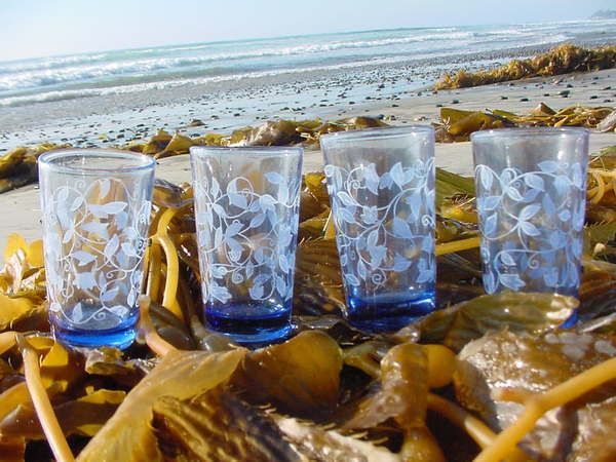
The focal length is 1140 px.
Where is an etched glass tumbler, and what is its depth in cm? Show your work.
Position in the image: (384, 223)
Edges: (378, 128), (390, 330)
Apparent span = sqrt((390 - 378)**2 + (330 - 128)**2) = 202 px
Physical span ~ 14.2 cm
Distance = focal length * physical span / apparent span = 1140 * 14.2 / 202 = 80.1 cm
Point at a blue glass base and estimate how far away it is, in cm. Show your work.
Position in the image: (388, 310)
Edges: (347, 316), (435, 304)
Apparent span = sqrt((435 - 347)**2 + (316 - 304)**2) = 89 px
Physical span ~ 6.3 cm
Distance = focal length * physical span / apparent span = 1140 * 6.3 / 89 = 80.7 cm
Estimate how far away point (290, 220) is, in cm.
81.2
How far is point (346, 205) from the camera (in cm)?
80.8
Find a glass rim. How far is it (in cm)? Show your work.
Position in the image: (95, 153)
Edges: (38, 159), (155, 162)
Apparent span = sqrt((155 - 38)**2 + (162 - 159)**2) = 117 px
Physical span ~ 8.5 cm
Distance = focal length * physical span / apparent span = 1140 * 8.5 / 117 = 82.8 cm
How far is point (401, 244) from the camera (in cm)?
80.5
